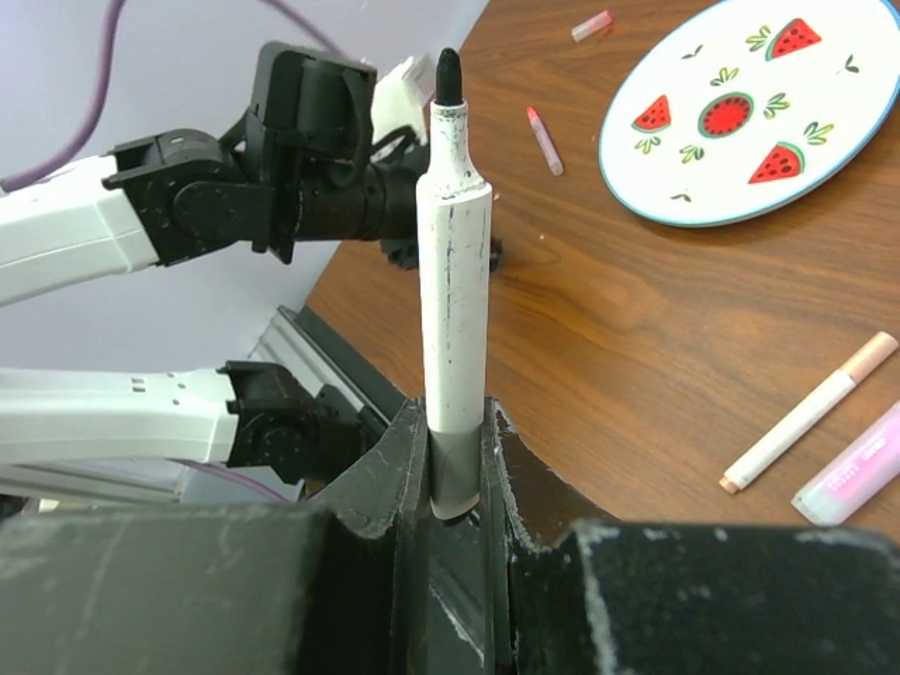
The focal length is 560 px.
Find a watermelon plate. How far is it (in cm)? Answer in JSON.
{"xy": [703, 183], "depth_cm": 40.4}
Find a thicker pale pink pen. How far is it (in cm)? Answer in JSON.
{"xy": [852, 478], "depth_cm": 28.2}
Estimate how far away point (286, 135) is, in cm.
32.4
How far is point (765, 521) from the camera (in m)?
0.312
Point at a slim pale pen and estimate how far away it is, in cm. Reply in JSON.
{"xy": [802, 429], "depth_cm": 31.1}
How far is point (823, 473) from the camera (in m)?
0.294
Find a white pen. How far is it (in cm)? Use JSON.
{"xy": [454, 253], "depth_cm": 9.5}
